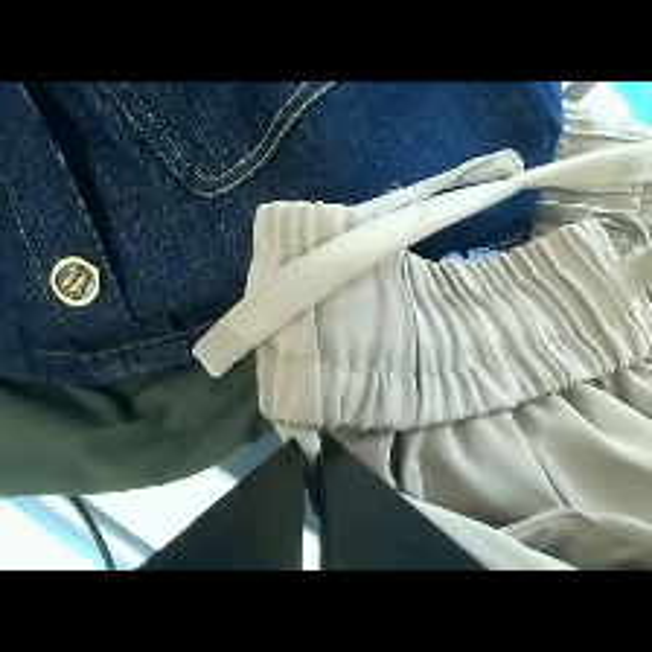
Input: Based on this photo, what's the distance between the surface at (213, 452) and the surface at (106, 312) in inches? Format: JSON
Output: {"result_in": 3.0}
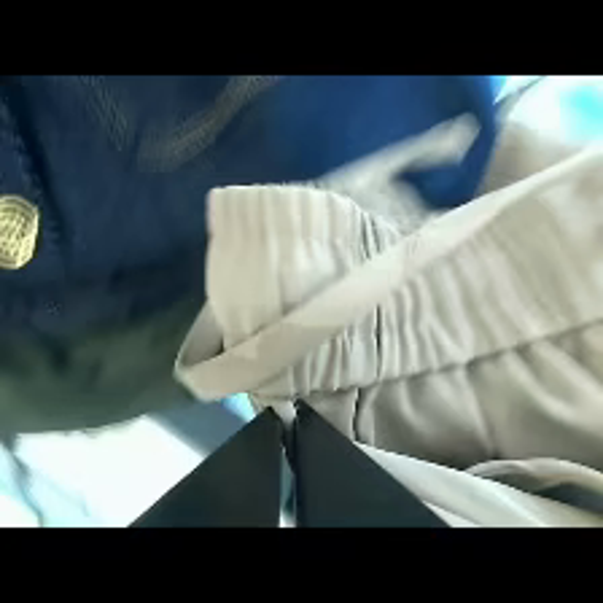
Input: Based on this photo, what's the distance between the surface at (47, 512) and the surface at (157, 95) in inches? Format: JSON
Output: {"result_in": 8.9}
